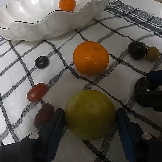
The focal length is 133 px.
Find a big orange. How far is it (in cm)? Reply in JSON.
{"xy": [91, 57], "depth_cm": 15.5}
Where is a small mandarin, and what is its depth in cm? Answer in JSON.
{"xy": [66, 3], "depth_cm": 29.0}
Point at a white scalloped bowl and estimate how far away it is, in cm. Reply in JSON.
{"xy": [48, 26], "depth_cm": 18.3}
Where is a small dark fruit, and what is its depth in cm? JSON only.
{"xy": [41, 62], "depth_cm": 18.9}
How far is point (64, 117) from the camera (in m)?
0.110
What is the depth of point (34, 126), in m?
0.136
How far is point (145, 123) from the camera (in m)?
0.130
